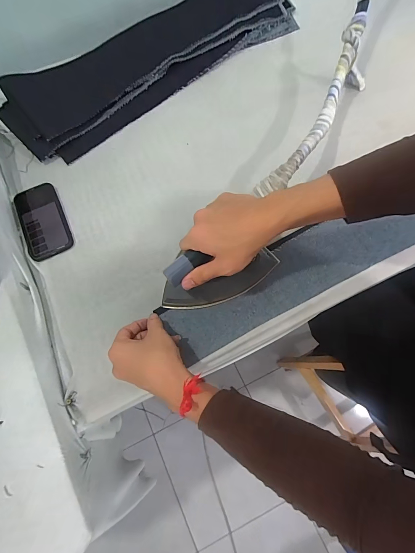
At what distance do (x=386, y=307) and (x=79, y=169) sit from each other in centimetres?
65.0

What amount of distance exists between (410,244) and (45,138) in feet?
2.322

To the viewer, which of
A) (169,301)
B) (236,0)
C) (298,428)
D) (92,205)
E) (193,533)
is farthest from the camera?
(193,533)

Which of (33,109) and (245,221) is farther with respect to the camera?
(33,109)

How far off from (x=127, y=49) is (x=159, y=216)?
0.414 metres

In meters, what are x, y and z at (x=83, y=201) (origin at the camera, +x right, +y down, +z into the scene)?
(-0.238, -0.145, 0.557)

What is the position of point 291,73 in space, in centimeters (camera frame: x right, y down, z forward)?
(18.8, -45.5, 64.9)

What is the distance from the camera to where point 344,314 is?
569mm

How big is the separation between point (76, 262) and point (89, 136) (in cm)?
28.6

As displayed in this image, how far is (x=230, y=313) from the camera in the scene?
1.536 feet

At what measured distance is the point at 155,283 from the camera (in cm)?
49.5

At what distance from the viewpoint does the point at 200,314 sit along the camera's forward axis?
47.4cm

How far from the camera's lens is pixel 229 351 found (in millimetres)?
450

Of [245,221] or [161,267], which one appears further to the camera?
[161,267]

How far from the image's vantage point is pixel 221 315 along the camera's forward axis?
1.541 ft

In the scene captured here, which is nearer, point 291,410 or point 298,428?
point 298,428

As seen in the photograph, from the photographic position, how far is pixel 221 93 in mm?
620

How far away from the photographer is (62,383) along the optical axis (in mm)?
452

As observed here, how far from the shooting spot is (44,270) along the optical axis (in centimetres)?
51.1

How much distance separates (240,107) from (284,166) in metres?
0.257

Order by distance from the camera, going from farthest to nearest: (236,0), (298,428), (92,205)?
(236,0)
(92,205)
(298,428)

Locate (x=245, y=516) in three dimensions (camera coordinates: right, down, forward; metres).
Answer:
(0.144, 0.911, 1.099)

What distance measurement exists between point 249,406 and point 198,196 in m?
0.387
